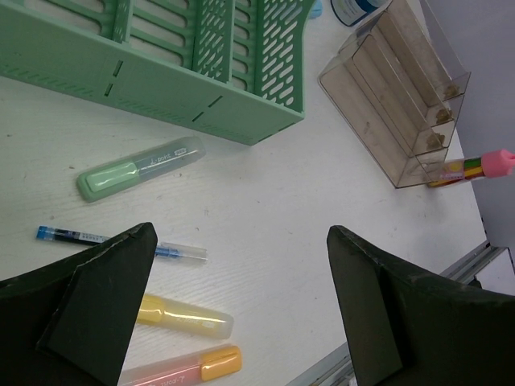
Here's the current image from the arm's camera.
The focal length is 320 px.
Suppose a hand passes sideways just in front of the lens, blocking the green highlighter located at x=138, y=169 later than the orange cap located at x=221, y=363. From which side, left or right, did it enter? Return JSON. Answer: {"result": "right"}
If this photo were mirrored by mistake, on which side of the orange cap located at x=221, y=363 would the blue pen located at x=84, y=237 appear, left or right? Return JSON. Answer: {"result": "right"}
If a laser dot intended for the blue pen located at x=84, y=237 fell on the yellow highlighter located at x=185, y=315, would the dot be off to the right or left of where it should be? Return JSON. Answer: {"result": "right"}
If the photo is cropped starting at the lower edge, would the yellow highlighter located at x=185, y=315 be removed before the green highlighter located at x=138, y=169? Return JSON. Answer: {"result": "yes"}
